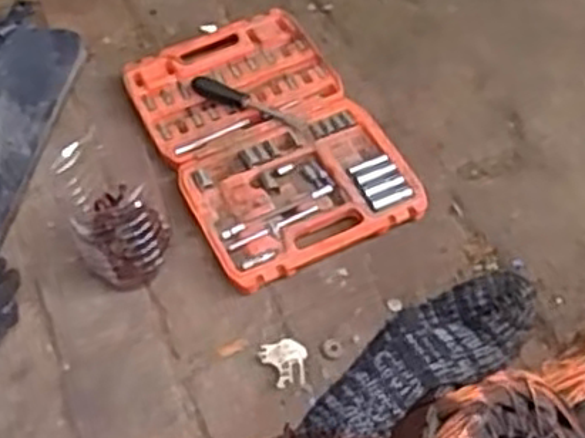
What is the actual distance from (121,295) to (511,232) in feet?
1.461

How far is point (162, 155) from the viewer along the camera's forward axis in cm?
108.8

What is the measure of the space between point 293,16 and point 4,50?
1.278 ft

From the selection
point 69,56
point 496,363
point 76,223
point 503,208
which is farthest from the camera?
point 69,56

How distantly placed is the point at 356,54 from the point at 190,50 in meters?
0.225

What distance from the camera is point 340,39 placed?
121.3cm

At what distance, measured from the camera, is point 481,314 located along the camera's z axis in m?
0.244

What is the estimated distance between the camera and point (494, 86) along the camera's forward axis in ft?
3.735

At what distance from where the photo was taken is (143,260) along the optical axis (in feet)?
3.152

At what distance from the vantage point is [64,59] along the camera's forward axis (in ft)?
3.827

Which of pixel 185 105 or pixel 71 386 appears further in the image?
pixel 185 105

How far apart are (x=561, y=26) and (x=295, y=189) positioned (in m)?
0.455

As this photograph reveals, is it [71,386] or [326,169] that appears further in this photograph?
[326,169]

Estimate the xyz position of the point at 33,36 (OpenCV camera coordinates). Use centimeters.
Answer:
(-35.1, -24.8, 118.4)

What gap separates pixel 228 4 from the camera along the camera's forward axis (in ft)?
4.136

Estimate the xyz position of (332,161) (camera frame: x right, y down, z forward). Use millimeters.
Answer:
(48, -69, 1058)

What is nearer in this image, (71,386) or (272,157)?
(71,386)

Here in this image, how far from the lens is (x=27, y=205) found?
1079mm

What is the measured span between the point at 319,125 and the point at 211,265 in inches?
8.79

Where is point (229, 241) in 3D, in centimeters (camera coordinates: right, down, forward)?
(-7.1, 2.4, 100.5)

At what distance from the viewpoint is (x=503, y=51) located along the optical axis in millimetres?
1171

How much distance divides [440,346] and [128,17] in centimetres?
109.1

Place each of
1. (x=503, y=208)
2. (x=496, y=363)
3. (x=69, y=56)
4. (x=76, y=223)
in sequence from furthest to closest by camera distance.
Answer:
(x=69, y=56) > (x=503, y=208) > (x=76, y=223) > (x=496, y=363)
